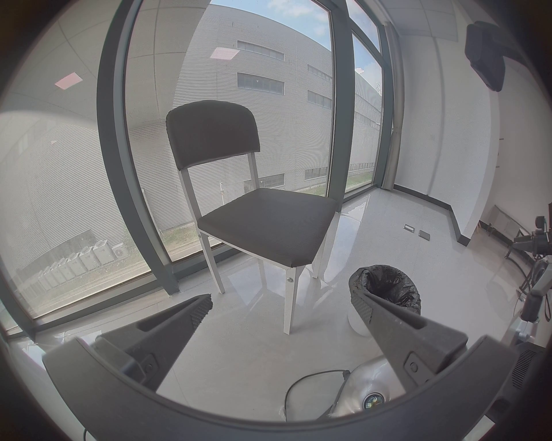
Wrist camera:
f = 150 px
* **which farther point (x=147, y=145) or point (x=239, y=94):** Point (x=239, y=94)
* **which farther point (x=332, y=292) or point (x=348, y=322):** Point (x=332, y=292)
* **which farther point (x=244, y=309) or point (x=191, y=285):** Point (x=191, y=285)
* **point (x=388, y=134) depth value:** 1.772 metres
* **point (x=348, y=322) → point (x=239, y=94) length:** 1.212 metres
